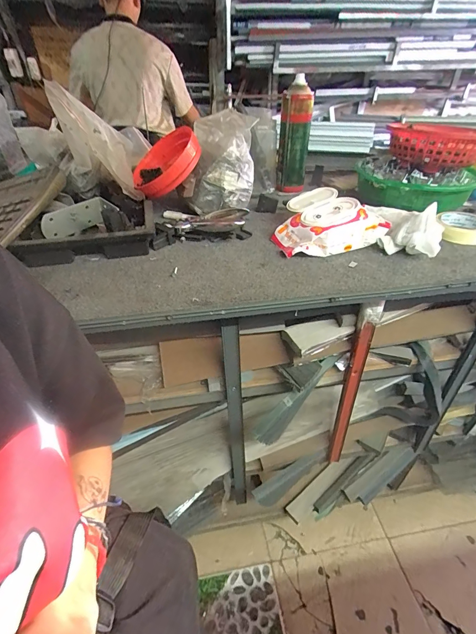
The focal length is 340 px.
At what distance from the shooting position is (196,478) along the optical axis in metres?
0.800

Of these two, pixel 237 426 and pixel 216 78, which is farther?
pixel 216 78

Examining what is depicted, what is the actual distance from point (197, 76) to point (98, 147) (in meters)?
1.731

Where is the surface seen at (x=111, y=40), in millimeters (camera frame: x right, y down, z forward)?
(-440, -963, 1166)

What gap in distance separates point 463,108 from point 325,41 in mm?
1253

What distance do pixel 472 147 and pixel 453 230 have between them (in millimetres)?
137

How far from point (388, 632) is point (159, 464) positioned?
0.827 metres

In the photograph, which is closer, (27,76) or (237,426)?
(237,426)

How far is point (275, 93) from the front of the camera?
1.660 metres

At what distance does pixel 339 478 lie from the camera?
3.439 ft

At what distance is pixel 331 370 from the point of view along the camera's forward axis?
0.667m

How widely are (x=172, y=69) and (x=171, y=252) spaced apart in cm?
112.9

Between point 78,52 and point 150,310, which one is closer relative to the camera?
point 150,310

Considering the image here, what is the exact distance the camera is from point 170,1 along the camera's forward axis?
4.692 ft

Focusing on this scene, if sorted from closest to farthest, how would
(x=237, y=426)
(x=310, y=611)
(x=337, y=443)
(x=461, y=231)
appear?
(x=461, y=231), (x=237, y=426), (x=337, y=443), (x=310, y=611)

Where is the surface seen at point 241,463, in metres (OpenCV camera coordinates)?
(0.007, 0.348, 0.795)

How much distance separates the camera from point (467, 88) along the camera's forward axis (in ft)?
6.434

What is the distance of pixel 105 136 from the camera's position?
513 mm

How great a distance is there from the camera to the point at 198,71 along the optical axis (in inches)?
73.07

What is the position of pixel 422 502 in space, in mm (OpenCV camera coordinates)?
(652, 656, 1184)

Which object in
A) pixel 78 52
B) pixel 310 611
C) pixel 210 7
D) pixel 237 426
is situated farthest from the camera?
pixel 210 7

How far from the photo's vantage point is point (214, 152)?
23.05 inches

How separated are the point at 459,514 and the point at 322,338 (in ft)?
3.552
